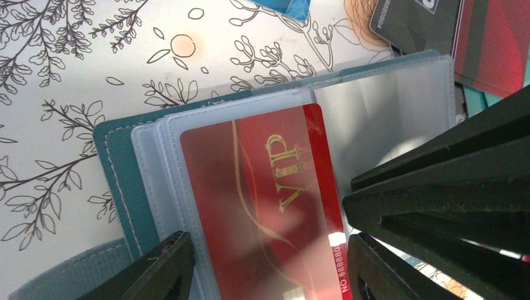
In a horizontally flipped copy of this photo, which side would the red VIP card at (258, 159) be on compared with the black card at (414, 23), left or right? right
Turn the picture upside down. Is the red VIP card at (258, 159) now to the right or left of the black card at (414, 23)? right
